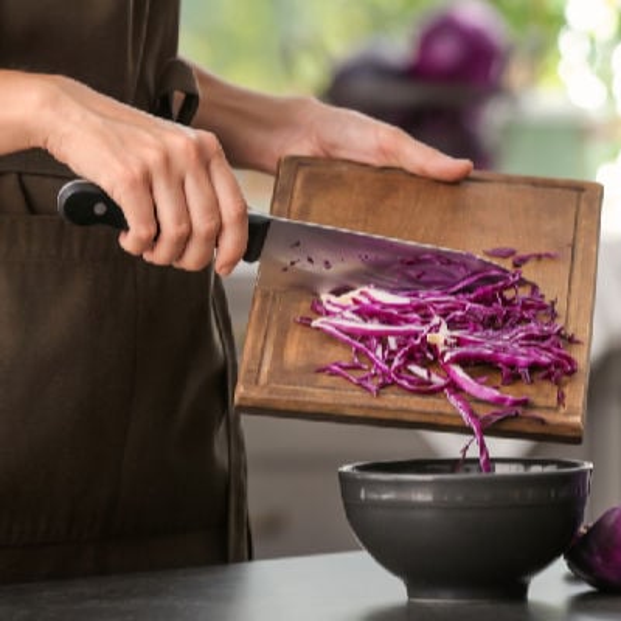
Operator: If I drew a straight line from the wooden cutting board at pixel <435, 225> to the black ceramic bowl at pixel <466, 520>, how long would it be? [meters] Leave out the unit.
Robot: 0.40
Operator: quick q: the black ceramic bowl at pixel <466, 520> farther from cam than the chef's knife? Write 1 for yes and 0 for no.
Robot: 0
Operator: What's the z-distance of the wooden cutting board from the camera? [meters] Leave out the unit.
Robot: 1.99
Operator: please estimate depth for pixel <317, 269>
[meters] Leave out the unit.
Robot: 1.91
Operator: Check whether the distance from the camera to pixel <64, 351> is below 3 m. Write 1 for yes and 0 for no.
Robot: 1
Operator: What's the distance between pixel <64, 277> and pixel <317, 269>? [meters] Leave out the unit.
Robot: 0.22
